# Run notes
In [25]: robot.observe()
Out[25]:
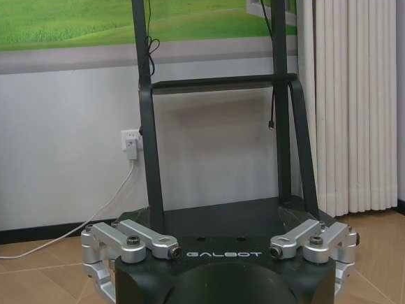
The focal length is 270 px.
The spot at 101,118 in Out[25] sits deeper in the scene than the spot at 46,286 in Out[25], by 275mm.
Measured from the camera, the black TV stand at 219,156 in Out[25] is 1177mm away.
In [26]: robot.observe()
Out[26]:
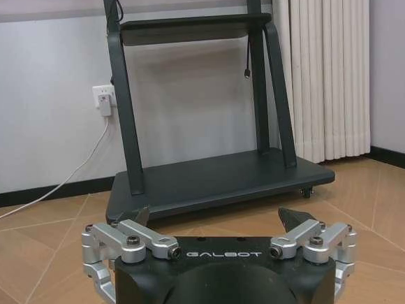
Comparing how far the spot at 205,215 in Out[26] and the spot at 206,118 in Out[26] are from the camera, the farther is the spot at 206,118 in Out[26].
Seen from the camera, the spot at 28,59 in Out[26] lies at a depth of 1002mm.
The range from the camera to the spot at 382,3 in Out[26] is 1021mm.
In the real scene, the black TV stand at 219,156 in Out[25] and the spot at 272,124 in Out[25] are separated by 267mm, point to point.
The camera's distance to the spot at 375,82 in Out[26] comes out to 1111mm.
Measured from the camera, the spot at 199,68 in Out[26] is 1121mm away.
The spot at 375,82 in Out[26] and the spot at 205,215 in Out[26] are 893mm apart.
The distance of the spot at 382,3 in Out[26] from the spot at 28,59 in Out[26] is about 1346mm.
